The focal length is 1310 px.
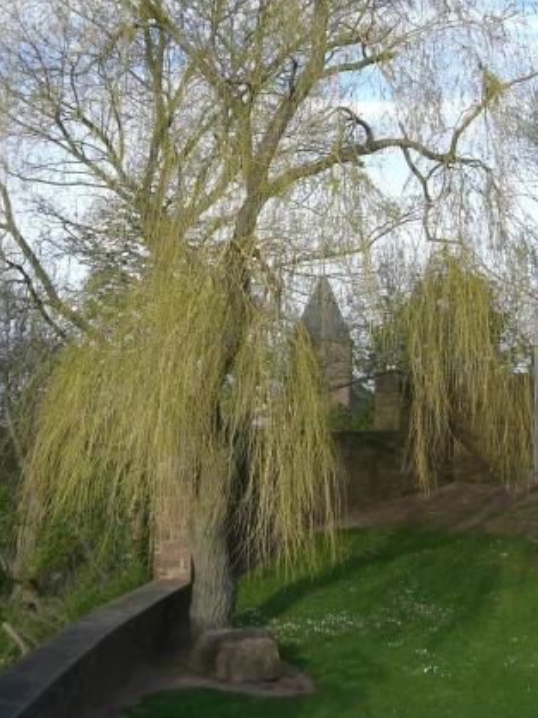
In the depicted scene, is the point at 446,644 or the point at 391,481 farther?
the point at 391,481

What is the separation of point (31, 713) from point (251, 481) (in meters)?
2.47

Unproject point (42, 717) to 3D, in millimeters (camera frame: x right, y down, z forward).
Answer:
(-1100, 1731, 6490)

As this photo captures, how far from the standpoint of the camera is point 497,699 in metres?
8.05

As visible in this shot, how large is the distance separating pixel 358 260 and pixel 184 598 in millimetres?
4169

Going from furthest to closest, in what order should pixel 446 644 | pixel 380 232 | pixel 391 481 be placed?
pixel 391 481 > pixel 446 644 > pixel 380 232

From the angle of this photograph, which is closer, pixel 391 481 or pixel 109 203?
pixel 109 203

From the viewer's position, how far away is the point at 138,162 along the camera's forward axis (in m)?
8.79

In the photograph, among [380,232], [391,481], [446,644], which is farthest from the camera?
[391,481]

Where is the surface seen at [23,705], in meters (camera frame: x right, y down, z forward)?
(-1.15, 1.61, 6.25)

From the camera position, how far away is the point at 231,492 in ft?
30.2

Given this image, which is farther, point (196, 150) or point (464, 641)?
point (464, 641)

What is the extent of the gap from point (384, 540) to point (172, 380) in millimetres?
7853

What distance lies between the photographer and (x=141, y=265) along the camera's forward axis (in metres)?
8.40

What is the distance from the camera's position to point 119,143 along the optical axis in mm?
8859

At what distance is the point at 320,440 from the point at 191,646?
2557mm

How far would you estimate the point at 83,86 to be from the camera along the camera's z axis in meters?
8.97

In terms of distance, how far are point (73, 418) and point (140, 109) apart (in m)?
2.20

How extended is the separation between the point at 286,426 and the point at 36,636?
6658 millimetres

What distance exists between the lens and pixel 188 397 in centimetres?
783

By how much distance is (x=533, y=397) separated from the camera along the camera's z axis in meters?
8.94

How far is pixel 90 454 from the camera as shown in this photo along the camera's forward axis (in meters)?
8.03

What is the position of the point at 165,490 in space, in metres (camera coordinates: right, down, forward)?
(-0.68, 0.87, 8.78)
